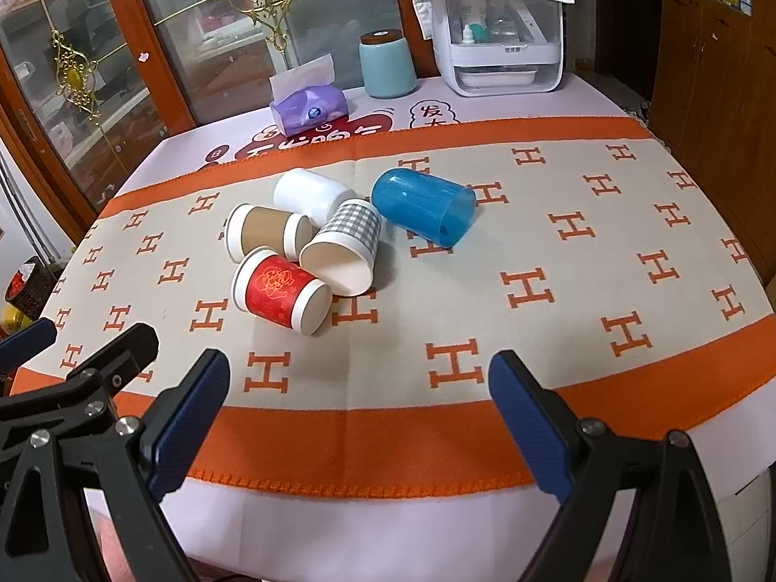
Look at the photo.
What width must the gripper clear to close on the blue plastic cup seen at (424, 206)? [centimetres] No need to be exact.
about 7 cm
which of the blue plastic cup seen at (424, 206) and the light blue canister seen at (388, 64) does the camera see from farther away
the light blue canister
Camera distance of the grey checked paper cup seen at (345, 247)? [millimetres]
about 314 mm
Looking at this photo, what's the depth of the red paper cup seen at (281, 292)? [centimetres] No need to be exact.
about 31 cm
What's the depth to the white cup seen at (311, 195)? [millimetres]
about 405 mm
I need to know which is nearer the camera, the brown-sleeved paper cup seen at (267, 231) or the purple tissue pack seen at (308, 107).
the brown-sleeved paper cup
